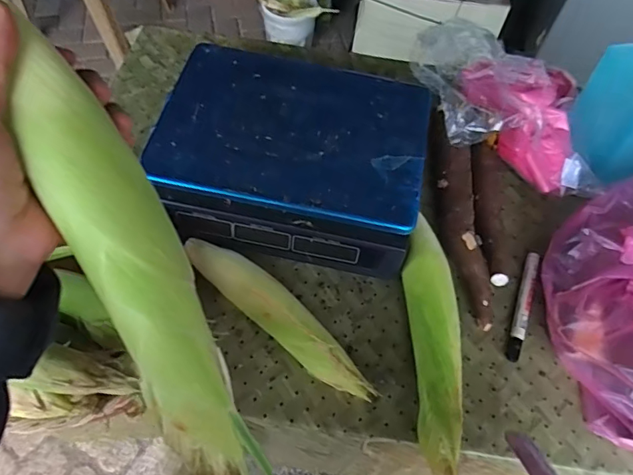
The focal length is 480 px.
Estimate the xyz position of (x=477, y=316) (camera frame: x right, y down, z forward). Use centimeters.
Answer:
(19.1, 9.4, 56.7)

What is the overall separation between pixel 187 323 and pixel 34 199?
9.7cm

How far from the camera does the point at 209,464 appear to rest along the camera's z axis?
0.837 ft

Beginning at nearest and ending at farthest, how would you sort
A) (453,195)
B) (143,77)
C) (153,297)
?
1. (153,297)
2. (453,195)
3. (143,77)

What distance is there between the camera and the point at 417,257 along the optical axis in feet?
1.799

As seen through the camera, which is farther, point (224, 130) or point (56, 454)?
point (56, 454)

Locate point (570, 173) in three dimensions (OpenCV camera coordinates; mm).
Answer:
(329, -82, 619)

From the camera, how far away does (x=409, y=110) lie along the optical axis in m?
0.604

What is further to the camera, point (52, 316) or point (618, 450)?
point (618, 450)

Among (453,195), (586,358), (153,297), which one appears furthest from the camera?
(453,195)

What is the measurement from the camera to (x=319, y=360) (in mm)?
502

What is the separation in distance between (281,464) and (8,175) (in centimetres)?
115.5

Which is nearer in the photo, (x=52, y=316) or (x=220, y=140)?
(x=52, y=316)

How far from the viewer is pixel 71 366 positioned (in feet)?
1.312

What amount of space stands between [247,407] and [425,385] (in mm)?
190

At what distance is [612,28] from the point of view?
4.994 ft

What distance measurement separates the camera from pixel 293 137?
22.53 inches

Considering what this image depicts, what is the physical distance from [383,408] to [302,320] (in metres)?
0.134

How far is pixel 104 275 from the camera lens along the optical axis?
0.239 meters

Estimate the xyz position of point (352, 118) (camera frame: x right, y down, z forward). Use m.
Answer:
(0.044, -0.147, 0.592)

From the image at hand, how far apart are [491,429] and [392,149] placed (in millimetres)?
333

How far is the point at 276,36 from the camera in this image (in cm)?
182.0

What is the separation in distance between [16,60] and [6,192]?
0.198 feet
